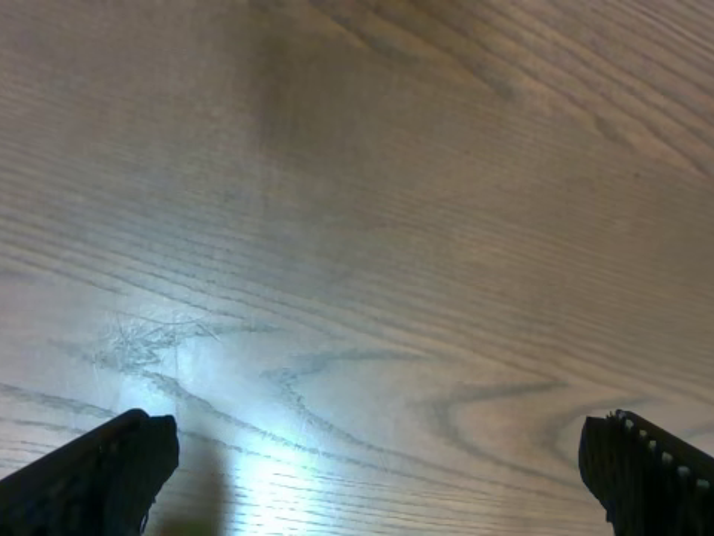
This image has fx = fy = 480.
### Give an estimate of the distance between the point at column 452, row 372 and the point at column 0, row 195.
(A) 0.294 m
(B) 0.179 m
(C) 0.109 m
(A)

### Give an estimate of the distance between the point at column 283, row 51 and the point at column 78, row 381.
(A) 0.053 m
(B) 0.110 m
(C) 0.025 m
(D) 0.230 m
(D)

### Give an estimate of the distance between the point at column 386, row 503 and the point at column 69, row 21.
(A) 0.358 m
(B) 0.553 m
(A)

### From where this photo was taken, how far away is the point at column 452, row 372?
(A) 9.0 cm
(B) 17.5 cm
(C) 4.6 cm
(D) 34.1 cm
(D)

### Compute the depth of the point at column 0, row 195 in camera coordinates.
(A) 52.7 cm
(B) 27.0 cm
(B)

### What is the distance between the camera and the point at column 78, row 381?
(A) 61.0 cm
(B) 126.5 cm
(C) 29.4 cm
(C)

